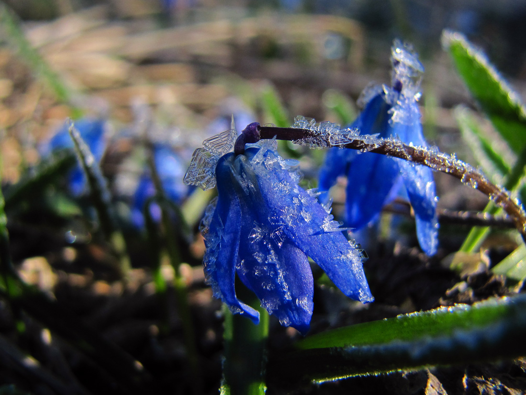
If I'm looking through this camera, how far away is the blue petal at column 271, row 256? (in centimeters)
~4.5cm

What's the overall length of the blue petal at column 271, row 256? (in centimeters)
~1.4cm

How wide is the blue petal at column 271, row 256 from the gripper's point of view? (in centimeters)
~0.5cm

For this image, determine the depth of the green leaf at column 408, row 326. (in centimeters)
~4.2cm

